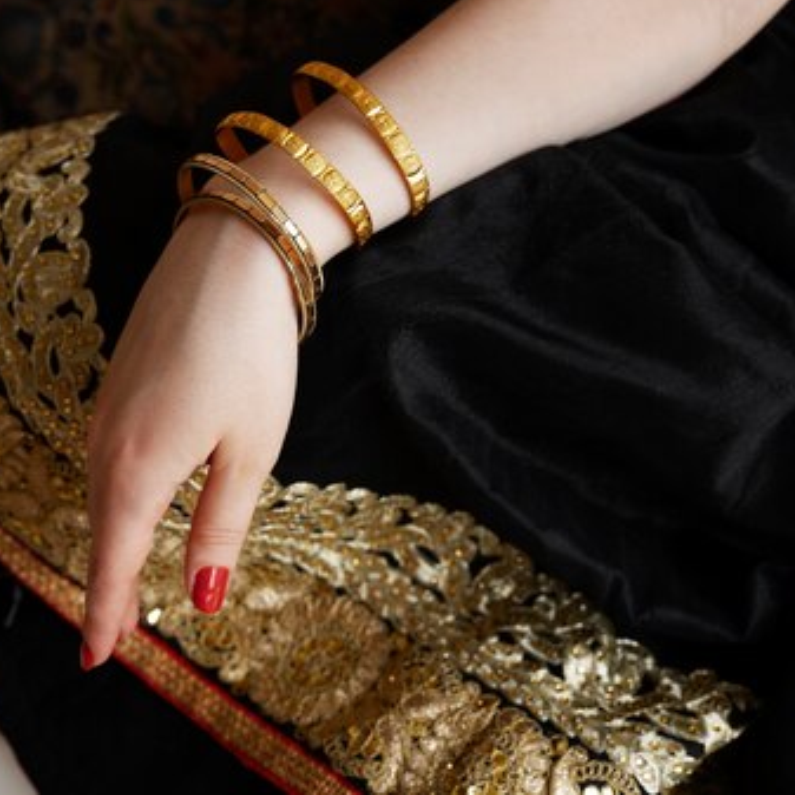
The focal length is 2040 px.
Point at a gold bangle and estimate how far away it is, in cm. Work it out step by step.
Location: (300, 156)
Endpoints: (230, 114), (371, 215)
Span in the image = sqrt((371 - 230)^2 + (215 - 114)^2) = 173 px
Actual span ≈ 6.3 cm
Depth = focal length * actual span / span in the image = 2040 * 6.3 / 173 = 74.3 cm
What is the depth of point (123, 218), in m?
0.80
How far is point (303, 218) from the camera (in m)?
0.73
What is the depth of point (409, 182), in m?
0.75
